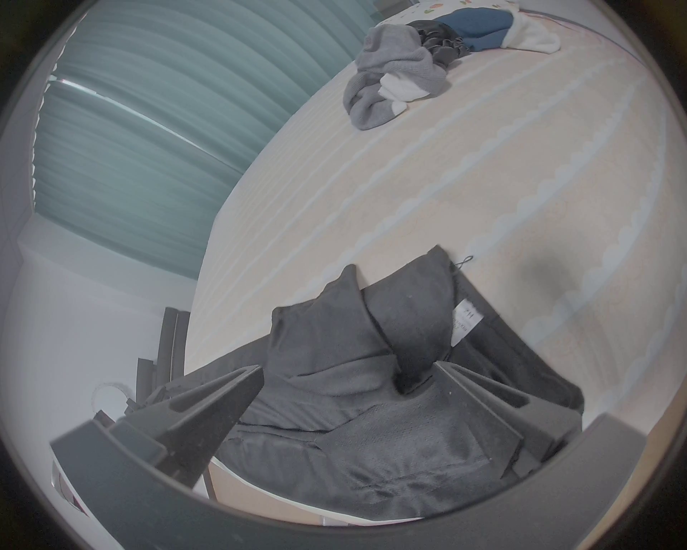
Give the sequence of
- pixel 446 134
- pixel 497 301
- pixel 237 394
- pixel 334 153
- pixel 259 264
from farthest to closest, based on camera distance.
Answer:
pixel 259 264 > pixel 334 153 > pixel 446 134 > pixel 497 301 > pixel 237 394

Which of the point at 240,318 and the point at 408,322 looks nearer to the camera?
the point at 408,322

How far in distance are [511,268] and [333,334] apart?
0.17 m

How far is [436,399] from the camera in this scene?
10.7cm

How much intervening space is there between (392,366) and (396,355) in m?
0.01

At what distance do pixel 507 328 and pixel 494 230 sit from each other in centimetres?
7.8

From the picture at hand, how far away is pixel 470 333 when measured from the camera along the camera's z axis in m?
0.11

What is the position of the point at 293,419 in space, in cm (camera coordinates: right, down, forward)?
(-5.8, 17.0, 18.0)

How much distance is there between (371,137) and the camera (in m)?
0.27

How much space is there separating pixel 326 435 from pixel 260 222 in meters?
0.46

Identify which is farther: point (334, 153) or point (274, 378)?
point (334, 153)

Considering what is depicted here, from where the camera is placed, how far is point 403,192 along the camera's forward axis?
0.19 metres

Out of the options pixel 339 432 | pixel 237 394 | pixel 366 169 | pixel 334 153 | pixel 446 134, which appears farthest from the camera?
pixel 334 153

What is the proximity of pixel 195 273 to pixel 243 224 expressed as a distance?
2.21 meters

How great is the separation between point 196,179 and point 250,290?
5.092 ft

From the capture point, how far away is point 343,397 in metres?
0.15

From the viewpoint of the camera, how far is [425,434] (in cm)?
10.2

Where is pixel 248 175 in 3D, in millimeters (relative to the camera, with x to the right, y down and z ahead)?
(-529, -557, 892)

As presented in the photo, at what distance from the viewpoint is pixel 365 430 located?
0.417 feet

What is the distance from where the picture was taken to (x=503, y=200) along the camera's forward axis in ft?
0.40

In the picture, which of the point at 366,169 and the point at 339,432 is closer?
the point at 339,432

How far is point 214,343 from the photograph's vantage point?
1.413 ft

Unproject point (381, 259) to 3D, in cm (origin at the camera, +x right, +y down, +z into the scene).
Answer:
(3.9, -1.6, 18.5)
